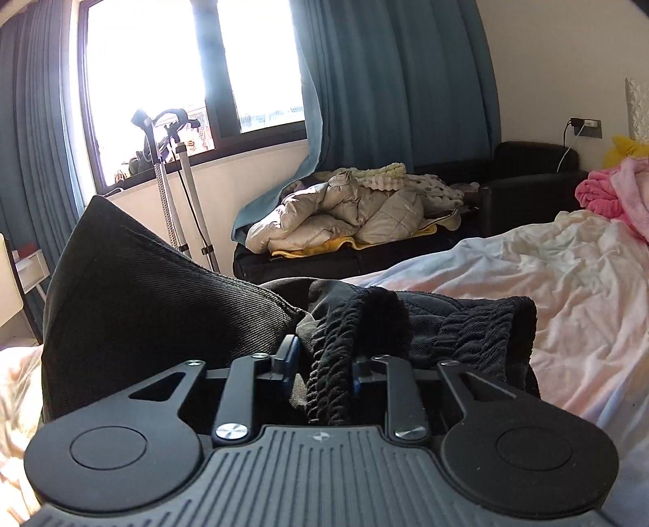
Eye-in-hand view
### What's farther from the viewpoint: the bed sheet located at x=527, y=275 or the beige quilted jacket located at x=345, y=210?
the beige quilted jacket

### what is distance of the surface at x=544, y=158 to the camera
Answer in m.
1.11 metres

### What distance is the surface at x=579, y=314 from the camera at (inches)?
11 inches

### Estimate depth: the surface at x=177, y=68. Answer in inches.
50 inches

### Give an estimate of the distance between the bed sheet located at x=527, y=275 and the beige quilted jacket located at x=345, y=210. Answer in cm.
73 centimetres

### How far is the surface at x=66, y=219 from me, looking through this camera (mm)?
1154 millimetres

